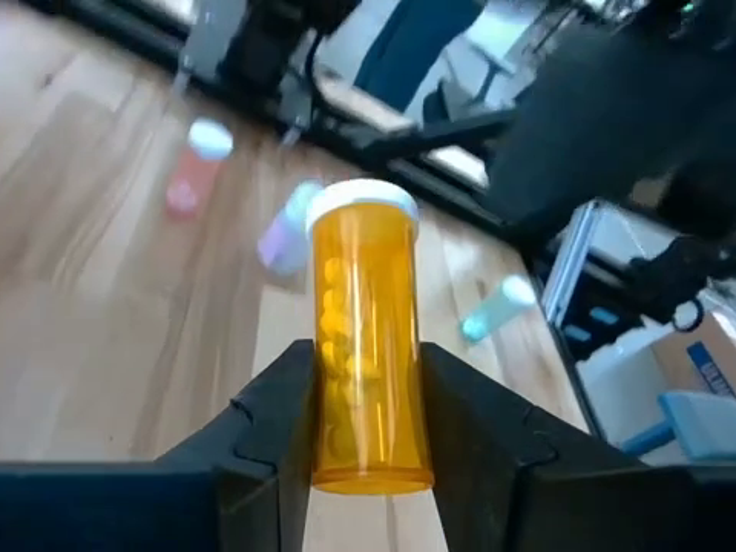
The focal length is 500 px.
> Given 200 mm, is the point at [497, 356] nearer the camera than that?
no
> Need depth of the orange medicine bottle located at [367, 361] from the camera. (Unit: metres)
approximately 0.094 m
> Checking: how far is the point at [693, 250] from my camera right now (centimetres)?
approximately 66.1 cm
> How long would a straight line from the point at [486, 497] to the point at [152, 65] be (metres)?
approximately 0.453 m
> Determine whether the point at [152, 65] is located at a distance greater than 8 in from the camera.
yes
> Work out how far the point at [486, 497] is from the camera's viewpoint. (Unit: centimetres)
approximately 7.1 cm
